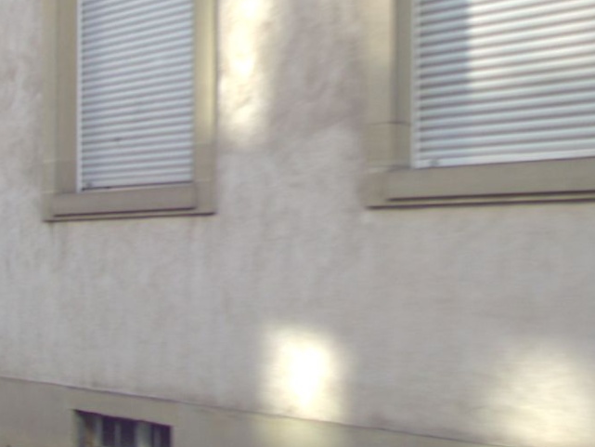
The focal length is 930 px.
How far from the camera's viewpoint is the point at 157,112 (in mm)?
6207

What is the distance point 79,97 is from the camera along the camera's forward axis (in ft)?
21.9

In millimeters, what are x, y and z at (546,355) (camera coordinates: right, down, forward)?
(1159, 600, 4392)

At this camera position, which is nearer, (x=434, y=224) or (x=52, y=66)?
(x=434, y=224)

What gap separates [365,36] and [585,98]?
3.88 feet

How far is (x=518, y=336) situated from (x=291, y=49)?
6.63 ft

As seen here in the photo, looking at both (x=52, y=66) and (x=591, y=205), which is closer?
(x=591, y=205)

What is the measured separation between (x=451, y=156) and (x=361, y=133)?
1.62 feet

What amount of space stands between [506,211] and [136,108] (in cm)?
286

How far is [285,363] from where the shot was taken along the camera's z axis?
526cm

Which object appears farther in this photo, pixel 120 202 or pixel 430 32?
pixel 120 202

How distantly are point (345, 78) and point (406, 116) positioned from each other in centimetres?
42

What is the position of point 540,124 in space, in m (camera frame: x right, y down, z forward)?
(1.18, -0.47, 4.63)

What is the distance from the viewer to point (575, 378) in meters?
4.31

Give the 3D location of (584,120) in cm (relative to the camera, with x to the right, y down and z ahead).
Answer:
(136, -47, 453)

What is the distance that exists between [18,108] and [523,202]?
4016 millimetres

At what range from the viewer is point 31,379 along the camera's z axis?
6.66 m

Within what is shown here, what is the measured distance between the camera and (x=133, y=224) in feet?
19.9

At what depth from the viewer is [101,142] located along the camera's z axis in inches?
256

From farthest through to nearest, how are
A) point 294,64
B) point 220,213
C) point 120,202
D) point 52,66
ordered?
point 52,66 → point 120,202 → point 220,213 → point 294,64

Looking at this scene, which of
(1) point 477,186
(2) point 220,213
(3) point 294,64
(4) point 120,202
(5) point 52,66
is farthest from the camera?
(5) point 52,66

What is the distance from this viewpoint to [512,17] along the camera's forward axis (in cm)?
477

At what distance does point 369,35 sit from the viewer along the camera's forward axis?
4991 mm
